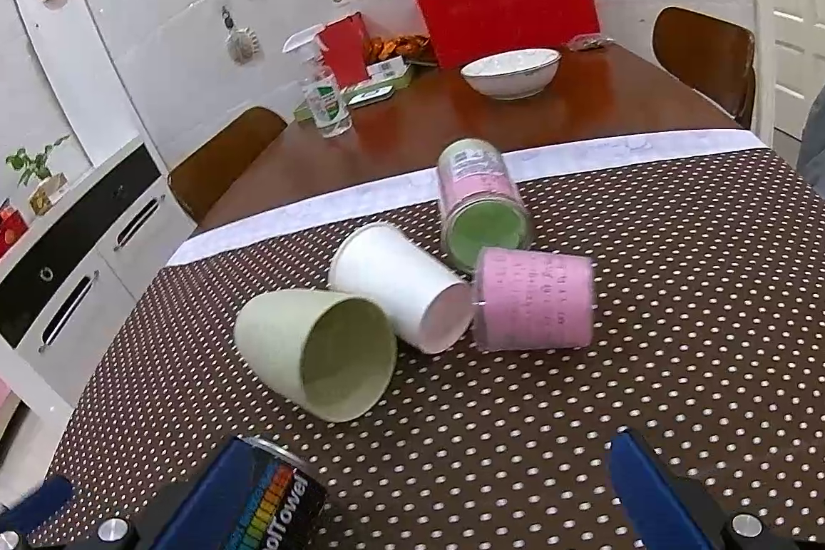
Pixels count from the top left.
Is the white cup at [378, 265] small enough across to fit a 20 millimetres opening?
No

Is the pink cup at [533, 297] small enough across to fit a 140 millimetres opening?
Yes

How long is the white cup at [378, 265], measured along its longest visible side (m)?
close to 0.109 metres

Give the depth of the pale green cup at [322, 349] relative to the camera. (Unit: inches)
11.6 inches, roughly.

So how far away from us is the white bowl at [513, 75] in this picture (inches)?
It's roughly 23.7 inches from the lens.

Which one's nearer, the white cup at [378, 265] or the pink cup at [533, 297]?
The nearer one is the pink cup.

